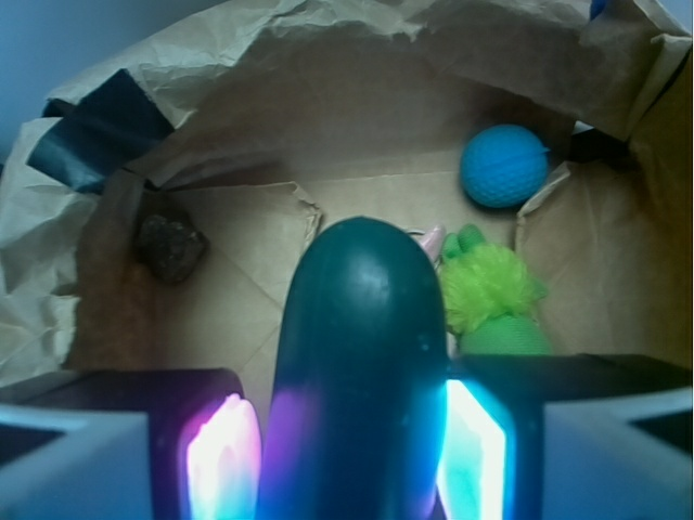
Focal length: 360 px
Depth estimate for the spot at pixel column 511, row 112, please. 17.6 cm
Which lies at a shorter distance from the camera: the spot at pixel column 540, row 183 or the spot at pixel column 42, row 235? the spot at pixel column 42, row 235
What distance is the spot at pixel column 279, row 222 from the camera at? 20.5 cm
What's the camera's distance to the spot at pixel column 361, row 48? 13.1 cm
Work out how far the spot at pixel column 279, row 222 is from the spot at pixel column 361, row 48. 10.2 cm
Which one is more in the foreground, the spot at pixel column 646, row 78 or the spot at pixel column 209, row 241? the spot at pixel column 646, row 78
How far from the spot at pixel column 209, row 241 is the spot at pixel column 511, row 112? 17.6 cm
